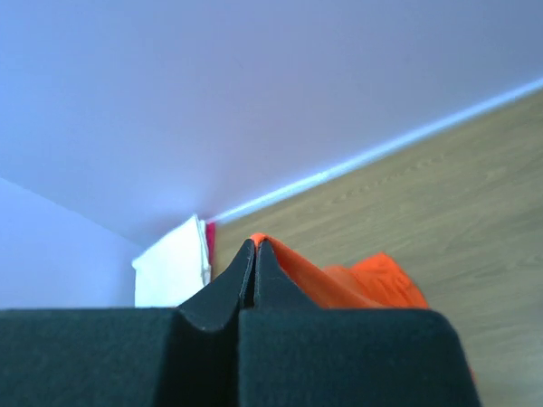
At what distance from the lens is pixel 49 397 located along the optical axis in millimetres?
30

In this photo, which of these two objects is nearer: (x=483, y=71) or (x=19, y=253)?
(x=483, y=71)

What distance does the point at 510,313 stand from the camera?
0.481 m

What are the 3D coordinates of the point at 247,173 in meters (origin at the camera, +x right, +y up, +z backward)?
(-0.057, 0.072, -0.840)

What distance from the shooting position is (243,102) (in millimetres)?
677

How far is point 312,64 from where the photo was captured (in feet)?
2.008

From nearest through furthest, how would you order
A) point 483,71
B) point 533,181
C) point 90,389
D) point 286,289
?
point 90,389, point 286,289, point 533,181, point 483,71

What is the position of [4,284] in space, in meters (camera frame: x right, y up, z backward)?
(-0.599, -0.181, -0.787)

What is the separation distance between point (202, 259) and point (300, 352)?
0.857 meters

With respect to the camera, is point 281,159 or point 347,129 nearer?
point 347,129

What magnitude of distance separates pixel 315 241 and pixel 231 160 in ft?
0.857

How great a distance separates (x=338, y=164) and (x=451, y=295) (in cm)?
37.6

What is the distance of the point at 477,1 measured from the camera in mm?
524

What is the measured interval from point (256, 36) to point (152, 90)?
22.4 centimetres

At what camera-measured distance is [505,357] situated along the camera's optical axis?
461 millimetres

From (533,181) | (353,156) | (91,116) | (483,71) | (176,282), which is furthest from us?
(176,282)

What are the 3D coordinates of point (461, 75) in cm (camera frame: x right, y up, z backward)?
(33.8, 22.8, -62.5)

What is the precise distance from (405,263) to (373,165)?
0.775 feet

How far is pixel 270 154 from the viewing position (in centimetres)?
78.9

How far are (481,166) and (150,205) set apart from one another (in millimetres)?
771

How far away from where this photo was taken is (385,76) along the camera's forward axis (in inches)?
24.76

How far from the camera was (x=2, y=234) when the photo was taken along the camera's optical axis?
816 mm
